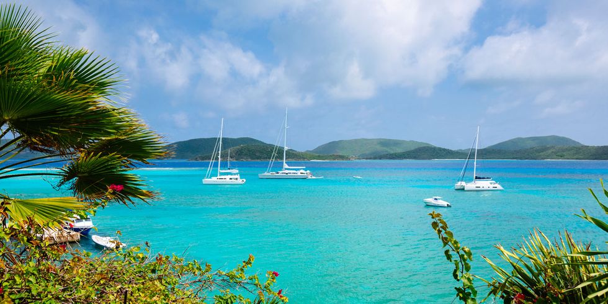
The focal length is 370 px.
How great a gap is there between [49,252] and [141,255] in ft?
3.59

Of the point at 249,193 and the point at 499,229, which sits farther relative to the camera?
the point at 249,193

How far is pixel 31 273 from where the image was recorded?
3549mm

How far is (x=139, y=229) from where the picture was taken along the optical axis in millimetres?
25938

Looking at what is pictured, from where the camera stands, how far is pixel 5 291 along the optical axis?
3.02 m

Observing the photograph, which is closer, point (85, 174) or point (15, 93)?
point (15, 93)

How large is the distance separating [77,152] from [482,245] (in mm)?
22644

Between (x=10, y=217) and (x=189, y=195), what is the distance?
4914cm

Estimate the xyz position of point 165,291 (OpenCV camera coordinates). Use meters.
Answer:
(-1.65, 1.66, 4.37)

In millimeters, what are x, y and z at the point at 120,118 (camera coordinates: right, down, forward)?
(-2580, -466, 5160)

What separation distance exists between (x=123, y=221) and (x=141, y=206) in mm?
8523

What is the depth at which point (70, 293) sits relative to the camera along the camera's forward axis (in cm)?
366

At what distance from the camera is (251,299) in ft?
42.0

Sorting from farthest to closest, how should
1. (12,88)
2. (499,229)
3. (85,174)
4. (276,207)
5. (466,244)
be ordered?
(276,207) > (499,229) > (466,244) > (85,174) > (12,88)

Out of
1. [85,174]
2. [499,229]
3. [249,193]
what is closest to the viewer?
[85,174]

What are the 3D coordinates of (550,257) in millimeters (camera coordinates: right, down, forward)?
(2791, 1190, 4164)

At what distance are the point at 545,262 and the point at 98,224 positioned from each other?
3001cm

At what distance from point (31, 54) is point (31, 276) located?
3.06 metres

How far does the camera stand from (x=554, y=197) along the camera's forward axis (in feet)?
164

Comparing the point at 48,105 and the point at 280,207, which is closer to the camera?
the point at 48,105

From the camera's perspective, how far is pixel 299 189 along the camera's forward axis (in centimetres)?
6266

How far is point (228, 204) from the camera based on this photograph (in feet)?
137

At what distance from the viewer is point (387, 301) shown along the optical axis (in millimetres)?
13406
